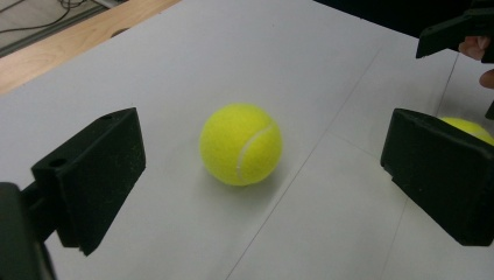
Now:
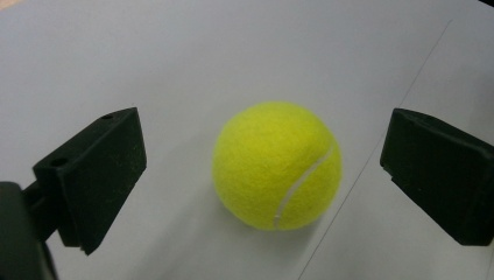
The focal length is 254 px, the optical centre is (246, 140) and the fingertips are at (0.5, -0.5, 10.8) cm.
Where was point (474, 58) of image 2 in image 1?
[399, 74]
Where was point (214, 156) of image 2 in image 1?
[200, 138]
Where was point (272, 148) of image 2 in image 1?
[231, 125]
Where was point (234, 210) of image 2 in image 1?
[213, 170]
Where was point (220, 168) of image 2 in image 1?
[203, 143]
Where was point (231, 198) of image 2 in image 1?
[210, 161]
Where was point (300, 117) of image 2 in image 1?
[249, 108]
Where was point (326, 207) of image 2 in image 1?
[272, 163]
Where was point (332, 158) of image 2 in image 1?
[271, 131]
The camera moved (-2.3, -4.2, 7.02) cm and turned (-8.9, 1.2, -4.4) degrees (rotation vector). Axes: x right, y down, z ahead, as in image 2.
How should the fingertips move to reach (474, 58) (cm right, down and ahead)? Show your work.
Same point in image 1: (399, 74)
Lens distortion: small
Corrected for the turn = (399, 74) rotated by (8.9, -1.2, 4.4) degrees = (406, 43)
Disparity in x = 406 − 474 = -68 px
Pixels from centre = 406 − 246 = 160 px
Depth = (focal length × move right − pixels from centre × move ahead) ÷ disparity = (254 × (-2.3) − 160 × 7.02) ÷ (-68) = (-584.2 − 1123.2) ÷ (-68) = -1707.4 ÷ (-68) = 25.1 cm
Right of the camera ≈ 22.8 cm
Down from the camera ≈ -8.1 cm
Offset = (right, down, depth) − fingertips = (22.8, -8.1, 25.1) − (0.5, -0.5, 10.8) = (22.3, -7.6, 14.3) cm
Would the fingertips close on that exact spot? no
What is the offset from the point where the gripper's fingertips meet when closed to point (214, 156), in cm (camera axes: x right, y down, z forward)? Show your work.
Same point in image 1: (200, 138)
Lens distortion: small
Corrected for the turn = (200, 138) rotated by (8.9, -1.2, 4.4) degrees = (196, 94)
Disparity in y = 94 − 156 = -62 px
Pixels from centre = 94 − 140 = -46 px
Depth = (focal length × move down − pixels from centre × move ahead) ÷ disparity = (254 × (-4.2) − (-46) × 7.02) ÷ (-62) = (-1066.8 − (-322.92)) ÷ (-62) = -743.88 ÷ (-62) = 12.0 cm
Right of the camera = (x − centre x) × depth ÷ focal length = (214 − 246) × 12.0 ÷ 254 = -1.5 cm
Down from the camera = (y − centre y) × depth ÷ focal length = (156 − 140) × 12.0 ÷ 254 = 0.8 cm
Offset = (right, down, depth) − fingertips = (-1.5, 0.8, 12.0) − (0.5, -0.5, 10.8) = (-2.0, 1.3, 1.2) cm
Would the fingertips close on that exact spot? maybe
